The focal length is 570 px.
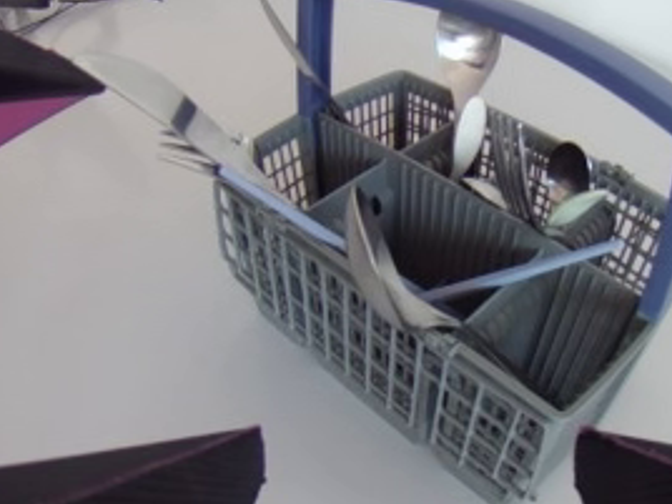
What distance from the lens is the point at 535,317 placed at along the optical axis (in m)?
0.26

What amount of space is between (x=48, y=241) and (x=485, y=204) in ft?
1.24

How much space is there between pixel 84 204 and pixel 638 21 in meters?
0.69

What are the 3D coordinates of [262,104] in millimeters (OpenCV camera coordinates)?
(-80, -154, 579)

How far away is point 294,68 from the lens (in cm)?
63.2

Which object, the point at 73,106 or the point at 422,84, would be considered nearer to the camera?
the point at 422,84

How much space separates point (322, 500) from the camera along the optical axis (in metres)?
0.28

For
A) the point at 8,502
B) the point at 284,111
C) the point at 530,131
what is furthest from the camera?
the point at 284,111

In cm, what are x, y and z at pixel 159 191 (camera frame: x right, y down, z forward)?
(-15.7, -5.4, 48.7)

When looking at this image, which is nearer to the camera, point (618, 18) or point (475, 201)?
point (475, 201)

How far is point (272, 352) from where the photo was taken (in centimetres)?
35.7

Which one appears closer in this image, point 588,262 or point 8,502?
point 8,502

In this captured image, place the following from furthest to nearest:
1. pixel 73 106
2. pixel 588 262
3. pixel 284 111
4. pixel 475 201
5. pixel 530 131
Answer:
pixel 73 106, pixel 284 111, pixel 530 131, pixel 475 201, pixel 588 262

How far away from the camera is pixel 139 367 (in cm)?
35.7

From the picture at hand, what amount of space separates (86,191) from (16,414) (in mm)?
233

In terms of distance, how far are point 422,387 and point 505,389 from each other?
0.05 m

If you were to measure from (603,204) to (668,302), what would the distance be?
61 mm

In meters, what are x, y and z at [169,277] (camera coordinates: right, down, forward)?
(-0.124, 0.017, 0.412)

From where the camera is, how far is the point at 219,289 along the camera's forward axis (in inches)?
15.73

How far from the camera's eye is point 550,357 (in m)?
0.28

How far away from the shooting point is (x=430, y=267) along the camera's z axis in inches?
12.17

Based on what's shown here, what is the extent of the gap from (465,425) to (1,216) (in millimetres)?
480

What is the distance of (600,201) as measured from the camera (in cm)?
24.3
